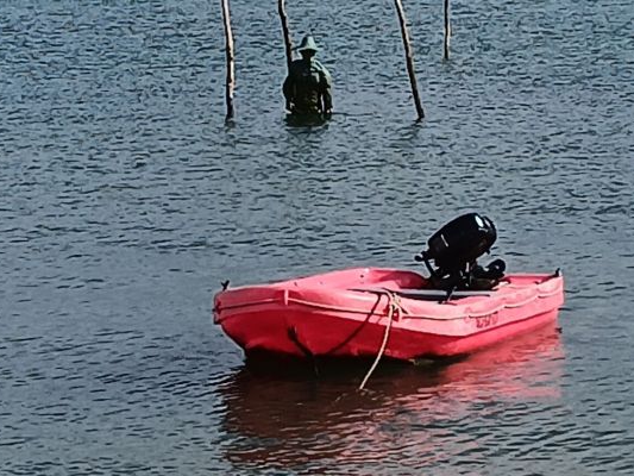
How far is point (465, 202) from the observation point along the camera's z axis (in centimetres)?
5308

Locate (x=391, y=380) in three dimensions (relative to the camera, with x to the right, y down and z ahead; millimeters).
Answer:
(936, 1778, 37176)

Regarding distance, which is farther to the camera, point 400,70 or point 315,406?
point 400,70

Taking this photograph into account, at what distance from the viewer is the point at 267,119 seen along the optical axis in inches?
2631

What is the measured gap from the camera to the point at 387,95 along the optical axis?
71277 millimetres

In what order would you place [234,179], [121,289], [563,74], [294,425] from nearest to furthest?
[294,425], [121,289], [234,179], [563,74]

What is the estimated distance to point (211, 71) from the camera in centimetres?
7714

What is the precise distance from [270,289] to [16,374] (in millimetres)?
4098

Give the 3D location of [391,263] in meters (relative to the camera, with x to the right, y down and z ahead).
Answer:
(1.18, 0.40, 46.76)

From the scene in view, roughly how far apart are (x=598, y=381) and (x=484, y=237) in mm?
2712

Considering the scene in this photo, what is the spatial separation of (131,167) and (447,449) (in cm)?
2515

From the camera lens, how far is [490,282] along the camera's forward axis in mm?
39366

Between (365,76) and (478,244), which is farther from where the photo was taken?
(365,76)

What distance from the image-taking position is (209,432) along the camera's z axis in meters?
35.0

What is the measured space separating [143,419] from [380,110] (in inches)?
1302

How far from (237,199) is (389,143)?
27.7 feet

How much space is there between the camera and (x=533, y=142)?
60.9m

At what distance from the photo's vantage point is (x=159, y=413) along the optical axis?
3598 centimetres

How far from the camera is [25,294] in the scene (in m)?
44.1

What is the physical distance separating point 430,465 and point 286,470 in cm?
161

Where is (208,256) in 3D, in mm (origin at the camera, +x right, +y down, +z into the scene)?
(-1736, 296, 47533)

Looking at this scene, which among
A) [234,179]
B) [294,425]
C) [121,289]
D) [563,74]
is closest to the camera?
[294,425]
